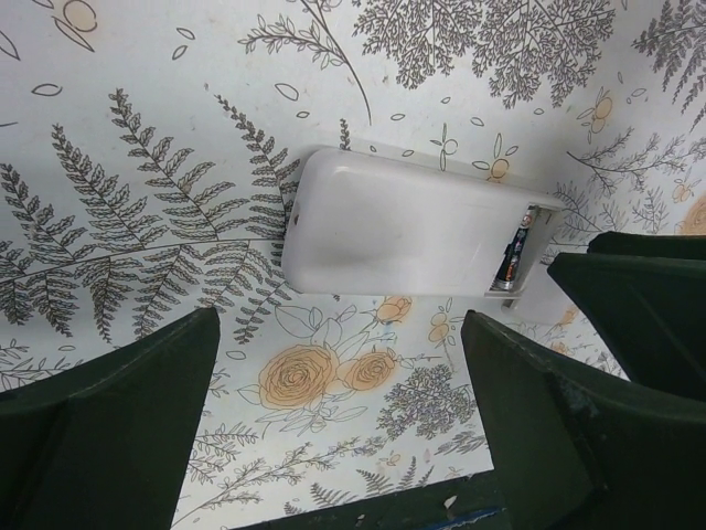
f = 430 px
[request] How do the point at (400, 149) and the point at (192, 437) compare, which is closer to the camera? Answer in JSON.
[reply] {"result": "point at (192, 437)"}
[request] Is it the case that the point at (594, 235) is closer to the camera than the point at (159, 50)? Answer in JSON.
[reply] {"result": false}
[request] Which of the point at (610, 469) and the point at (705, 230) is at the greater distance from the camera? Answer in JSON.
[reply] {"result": "point at (705, 230)"}
